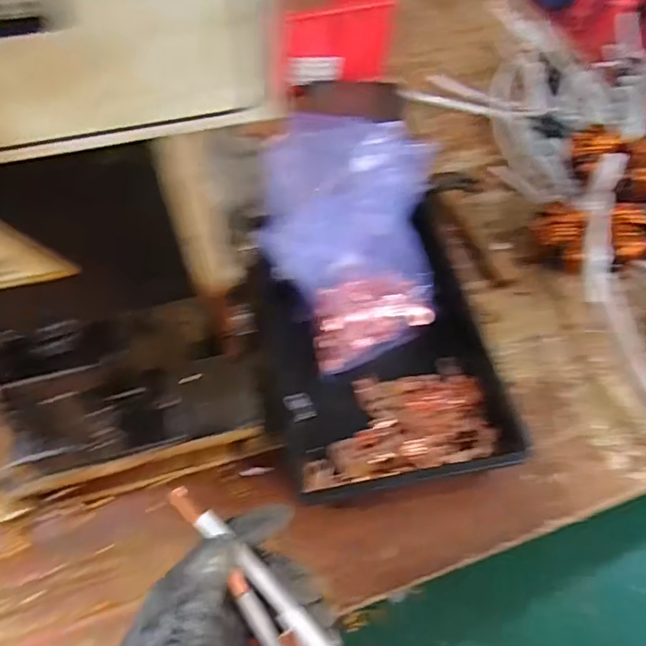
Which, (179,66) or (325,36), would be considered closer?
(179,66)

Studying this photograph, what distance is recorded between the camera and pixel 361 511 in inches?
20.71

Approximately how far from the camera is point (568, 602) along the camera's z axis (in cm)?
117.4

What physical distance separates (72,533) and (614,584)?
4.554ft

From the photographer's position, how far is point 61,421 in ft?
1.353

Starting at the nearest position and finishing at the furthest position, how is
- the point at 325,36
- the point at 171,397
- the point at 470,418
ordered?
the point at 171,397 → the point at 470,418 → the point at 325,36

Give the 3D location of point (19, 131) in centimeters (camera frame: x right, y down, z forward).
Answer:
(-10.7, -6.8, 18.4)

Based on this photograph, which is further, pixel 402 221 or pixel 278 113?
pixel 402 221

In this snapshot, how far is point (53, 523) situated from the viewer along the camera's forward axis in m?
0.524

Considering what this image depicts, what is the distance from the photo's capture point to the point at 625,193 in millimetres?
662

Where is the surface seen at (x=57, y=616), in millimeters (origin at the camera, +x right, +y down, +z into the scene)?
(-251, 277, 491)

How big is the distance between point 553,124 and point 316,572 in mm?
736

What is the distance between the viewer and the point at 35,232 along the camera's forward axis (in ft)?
1.011

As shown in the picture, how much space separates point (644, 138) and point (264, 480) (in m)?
0.660

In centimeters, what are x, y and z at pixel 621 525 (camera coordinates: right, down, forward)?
(77.7, 52.7, 135.1)

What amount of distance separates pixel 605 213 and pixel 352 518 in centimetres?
47.8

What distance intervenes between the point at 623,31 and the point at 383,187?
61.0 cm

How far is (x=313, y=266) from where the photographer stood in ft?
2.014

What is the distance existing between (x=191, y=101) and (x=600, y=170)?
24.56 inches

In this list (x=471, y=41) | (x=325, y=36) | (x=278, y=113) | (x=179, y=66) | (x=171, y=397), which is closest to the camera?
(x=179, y=66)

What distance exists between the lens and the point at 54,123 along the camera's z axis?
0.606 feet

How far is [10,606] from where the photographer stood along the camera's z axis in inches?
19.21

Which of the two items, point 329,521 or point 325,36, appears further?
point 325,36
